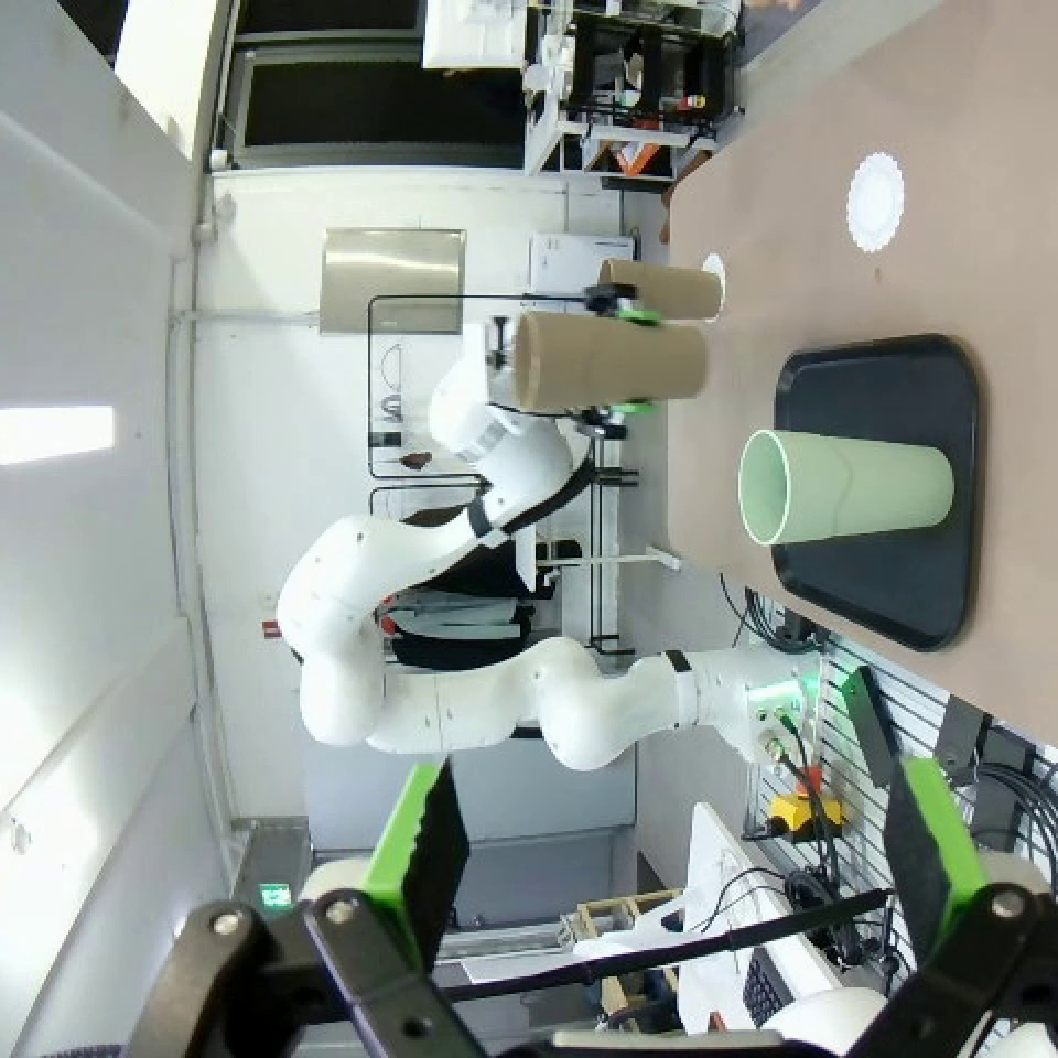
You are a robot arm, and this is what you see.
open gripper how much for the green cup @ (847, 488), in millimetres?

About 74 mm across.

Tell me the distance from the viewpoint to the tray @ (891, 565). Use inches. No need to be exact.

Depth: 27 in.

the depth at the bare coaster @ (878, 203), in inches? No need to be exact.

26 in or so.

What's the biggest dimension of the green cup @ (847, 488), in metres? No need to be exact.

0.18 m or so.

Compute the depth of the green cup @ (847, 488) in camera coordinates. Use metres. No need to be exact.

0.56 m, roughly.

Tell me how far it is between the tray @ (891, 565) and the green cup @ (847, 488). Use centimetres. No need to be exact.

My estimate is 17 cm.

